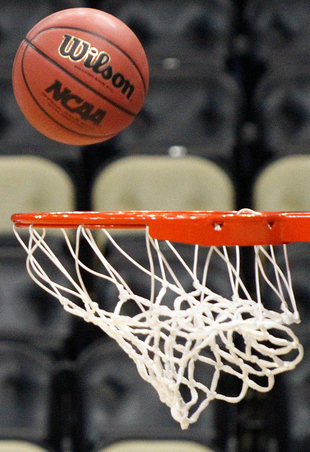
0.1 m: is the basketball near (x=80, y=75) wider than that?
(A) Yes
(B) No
(A) Yes
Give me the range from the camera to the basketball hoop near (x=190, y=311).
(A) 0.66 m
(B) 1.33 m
(B) 1.33 m
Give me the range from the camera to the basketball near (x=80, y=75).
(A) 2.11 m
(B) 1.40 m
(B) 1.40 m
